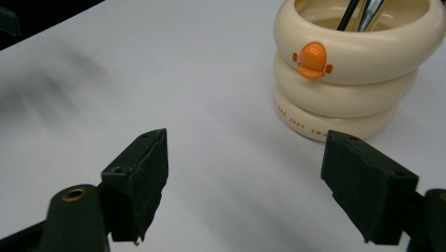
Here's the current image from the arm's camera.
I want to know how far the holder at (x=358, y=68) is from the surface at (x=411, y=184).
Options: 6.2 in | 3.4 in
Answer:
3.4 in
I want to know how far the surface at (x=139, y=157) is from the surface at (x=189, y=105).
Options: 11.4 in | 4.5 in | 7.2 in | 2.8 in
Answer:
7.2 in
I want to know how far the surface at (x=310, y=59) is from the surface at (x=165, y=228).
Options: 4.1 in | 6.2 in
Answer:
6.2 in
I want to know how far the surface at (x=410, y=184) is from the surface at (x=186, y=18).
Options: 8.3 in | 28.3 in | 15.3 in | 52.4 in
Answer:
15.3 in
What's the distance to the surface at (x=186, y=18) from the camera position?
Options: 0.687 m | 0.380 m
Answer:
0.380 m
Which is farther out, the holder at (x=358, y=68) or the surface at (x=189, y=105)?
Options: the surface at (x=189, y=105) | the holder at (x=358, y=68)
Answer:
the surface at (x=189, y=105)
